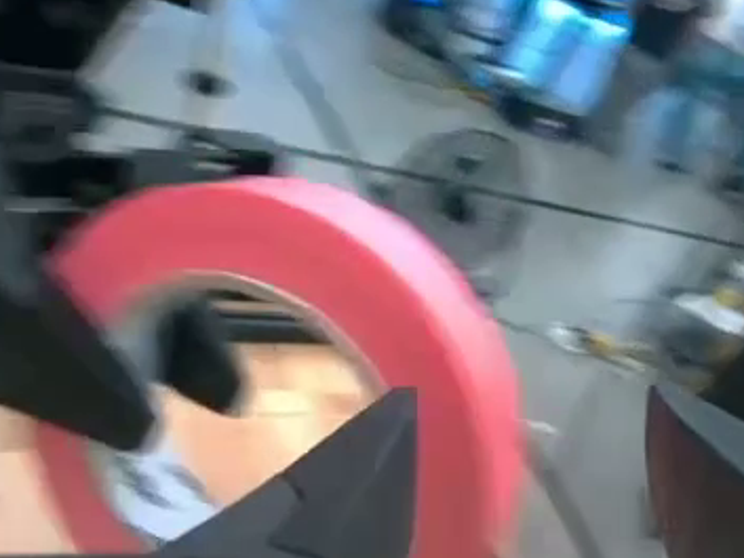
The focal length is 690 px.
The gripper's remaining advance to be level with the red tape seen at 287,232 is 3.7 cm.
Lining my fingers up with the red tape seen at 287,232 takes a sideways move of 4.7 cm to the left.
From the wrist cam's viewpoint, getting the tool on the red tape seen at 287,232 means going up.
